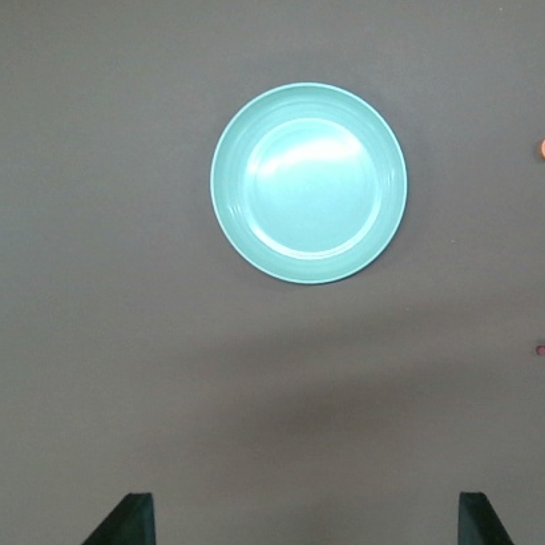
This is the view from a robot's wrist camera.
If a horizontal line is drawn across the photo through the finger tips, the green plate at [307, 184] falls above it.
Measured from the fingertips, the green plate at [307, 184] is 42.0 cm away.
